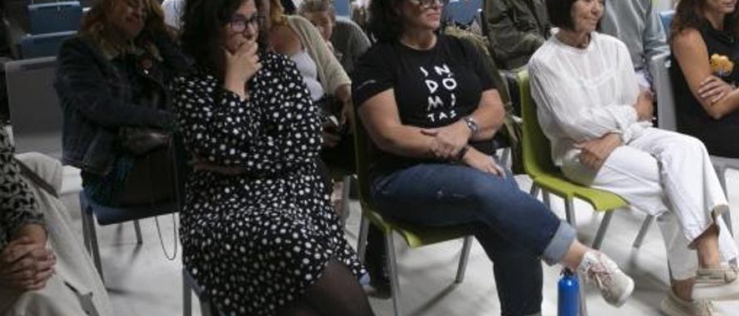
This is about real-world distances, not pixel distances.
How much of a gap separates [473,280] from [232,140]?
3.98ft

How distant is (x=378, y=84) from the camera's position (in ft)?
8.13

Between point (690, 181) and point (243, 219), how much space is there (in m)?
1.32

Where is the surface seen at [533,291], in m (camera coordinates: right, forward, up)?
(0.43, 2.32, -0.35)

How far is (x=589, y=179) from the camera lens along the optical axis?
8.89ft

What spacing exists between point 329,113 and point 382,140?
808 mm

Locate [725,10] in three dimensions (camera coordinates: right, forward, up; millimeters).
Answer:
(1186, 2995, 492)

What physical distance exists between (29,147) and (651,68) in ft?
7.42

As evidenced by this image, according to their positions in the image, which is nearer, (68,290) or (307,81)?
(68,290)

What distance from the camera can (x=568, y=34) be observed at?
281 cm

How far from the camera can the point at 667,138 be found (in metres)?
2.72

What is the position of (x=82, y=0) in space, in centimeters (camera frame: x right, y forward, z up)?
(-277, 860, 152)

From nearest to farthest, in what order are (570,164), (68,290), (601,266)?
(68,290), (601,266), (570,164)

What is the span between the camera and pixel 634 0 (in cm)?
376

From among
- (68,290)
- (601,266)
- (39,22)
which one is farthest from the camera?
(39,22)

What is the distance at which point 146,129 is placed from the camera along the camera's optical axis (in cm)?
277

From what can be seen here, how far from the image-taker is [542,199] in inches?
138

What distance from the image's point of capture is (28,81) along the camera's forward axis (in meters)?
3.25

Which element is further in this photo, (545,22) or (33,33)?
(33,33)

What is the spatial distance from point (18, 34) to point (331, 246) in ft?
23.8

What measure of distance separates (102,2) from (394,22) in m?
1.00

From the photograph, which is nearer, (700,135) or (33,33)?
(700,135)

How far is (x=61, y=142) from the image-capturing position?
3.29 meters
